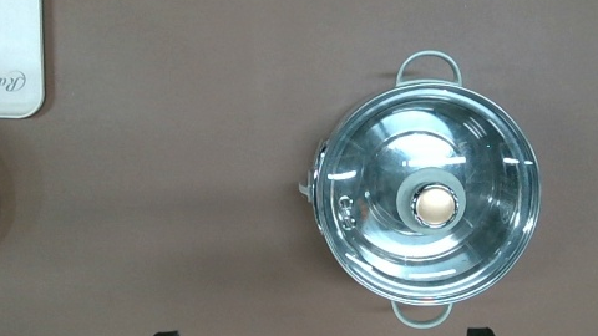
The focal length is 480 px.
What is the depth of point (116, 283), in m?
0.669
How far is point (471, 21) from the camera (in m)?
0.633
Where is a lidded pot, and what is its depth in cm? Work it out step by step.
Location: (425, 189)
Opposite edges: (347, 272), (507, 113)
Size in the image = √((507 − 347)² + (272 − 113)²) = 226 px
Physical size ≈ 24.7 cm
Distance from the camera = focal length × physical size ÷ size in the image = 480 × 24.7 ÷ 226 = 52.5 cm
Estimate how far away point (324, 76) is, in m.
0.640
